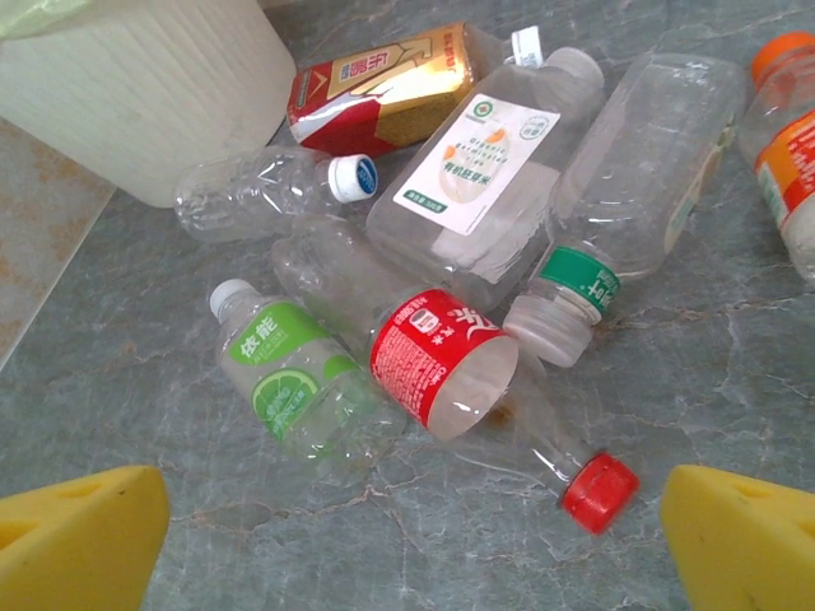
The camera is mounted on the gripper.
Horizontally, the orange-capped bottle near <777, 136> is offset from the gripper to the right.
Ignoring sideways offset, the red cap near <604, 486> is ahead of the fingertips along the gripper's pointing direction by 7.1 centimetres.
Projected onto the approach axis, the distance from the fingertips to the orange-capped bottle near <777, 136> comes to 16.8 centimetres.
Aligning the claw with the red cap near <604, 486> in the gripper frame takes 7.3 centimetres to the right and 7.4 centimetres down.
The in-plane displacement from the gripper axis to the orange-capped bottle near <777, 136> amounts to 16.7 centimetres to the right and 4.1 centimetres up.
